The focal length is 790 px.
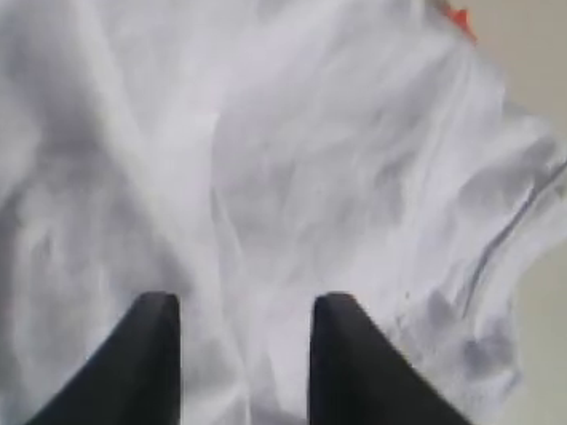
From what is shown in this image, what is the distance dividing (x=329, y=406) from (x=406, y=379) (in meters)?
0.01

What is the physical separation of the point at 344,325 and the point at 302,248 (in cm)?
11.0

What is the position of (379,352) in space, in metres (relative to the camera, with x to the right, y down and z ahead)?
(0.012, 0.017, 0.100)

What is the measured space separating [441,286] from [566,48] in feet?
0.33

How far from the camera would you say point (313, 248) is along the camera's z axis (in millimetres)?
217

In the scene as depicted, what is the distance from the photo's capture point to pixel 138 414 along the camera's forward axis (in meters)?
0.09

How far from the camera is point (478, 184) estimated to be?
0.27 metres

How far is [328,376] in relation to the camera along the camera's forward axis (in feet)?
0.35

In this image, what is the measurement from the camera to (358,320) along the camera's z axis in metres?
0.11

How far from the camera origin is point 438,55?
230mm

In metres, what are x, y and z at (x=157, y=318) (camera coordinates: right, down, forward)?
(-0.017, 0.014, 0.106)

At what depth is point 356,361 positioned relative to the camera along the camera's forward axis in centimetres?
9.7

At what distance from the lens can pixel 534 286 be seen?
0.31 meters

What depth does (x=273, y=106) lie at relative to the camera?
0.20m

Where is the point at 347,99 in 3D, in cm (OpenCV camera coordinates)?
(1.8, -3.1, 21.6)

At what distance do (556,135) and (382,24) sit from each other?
0.10 meters

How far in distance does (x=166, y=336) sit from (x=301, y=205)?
0.11 metres
